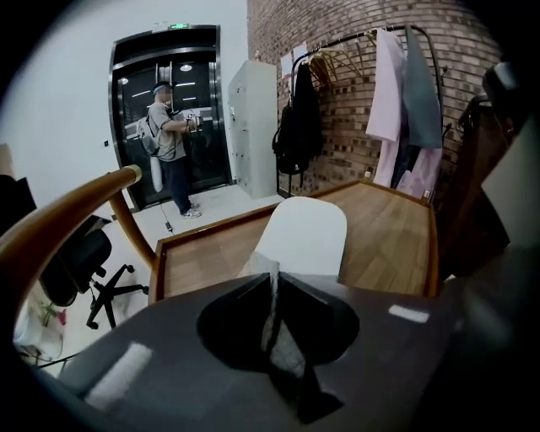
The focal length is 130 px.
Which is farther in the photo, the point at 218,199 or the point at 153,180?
the point at 218,199

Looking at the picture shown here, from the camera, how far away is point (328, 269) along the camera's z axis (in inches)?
5.23

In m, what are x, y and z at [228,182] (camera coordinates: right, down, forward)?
(-0.892, -0.643, 2.530)

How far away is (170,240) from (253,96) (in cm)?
172.8

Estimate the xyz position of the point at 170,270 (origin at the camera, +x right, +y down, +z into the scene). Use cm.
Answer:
(-13.7, 7.7, 13.7)

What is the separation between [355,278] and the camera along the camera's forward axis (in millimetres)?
125

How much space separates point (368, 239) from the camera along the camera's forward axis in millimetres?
178

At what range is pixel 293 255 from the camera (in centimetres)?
14.6

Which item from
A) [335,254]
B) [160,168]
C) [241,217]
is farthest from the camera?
[160,168]

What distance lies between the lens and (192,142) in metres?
1.919

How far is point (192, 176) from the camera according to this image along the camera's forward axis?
7.198ft

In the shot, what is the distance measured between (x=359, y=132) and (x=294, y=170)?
1.974ft

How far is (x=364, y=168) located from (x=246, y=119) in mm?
1359

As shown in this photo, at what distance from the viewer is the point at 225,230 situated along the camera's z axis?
21.1 cm

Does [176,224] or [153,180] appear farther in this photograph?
[176,224]

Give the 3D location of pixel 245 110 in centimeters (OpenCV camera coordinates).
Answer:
(-31.1, -123.7, 125.9)

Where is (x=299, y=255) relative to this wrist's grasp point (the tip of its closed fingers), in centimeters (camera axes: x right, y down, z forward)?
(2.5, -0.4, 3.6)

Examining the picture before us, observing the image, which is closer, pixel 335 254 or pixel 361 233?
pixel 335 254

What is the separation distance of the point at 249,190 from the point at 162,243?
6.011 ft

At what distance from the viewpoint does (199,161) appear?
84.11 inches

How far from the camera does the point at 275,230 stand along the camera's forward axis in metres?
0.169

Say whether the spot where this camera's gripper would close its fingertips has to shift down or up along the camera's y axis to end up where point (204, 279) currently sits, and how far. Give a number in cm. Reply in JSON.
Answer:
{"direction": "down", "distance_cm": 2.5}

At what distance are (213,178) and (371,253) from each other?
2.731m

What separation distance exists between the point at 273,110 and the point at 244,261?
1.805 meters

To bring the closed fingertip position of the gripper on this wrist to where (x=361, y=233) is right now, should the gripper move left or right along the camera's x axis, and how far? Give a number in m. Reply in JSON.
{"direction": "right", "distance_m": 0.148}

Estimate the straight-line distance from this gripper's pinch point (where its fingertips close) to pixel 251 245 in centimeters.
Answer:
8.1

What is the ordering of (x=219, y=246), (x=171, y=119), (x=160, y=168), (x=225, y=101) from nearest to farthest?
1. (x=219, y=246)
2. (x=171, y=119)
3. (x=160, y=168)
4. (x=225, y=101)
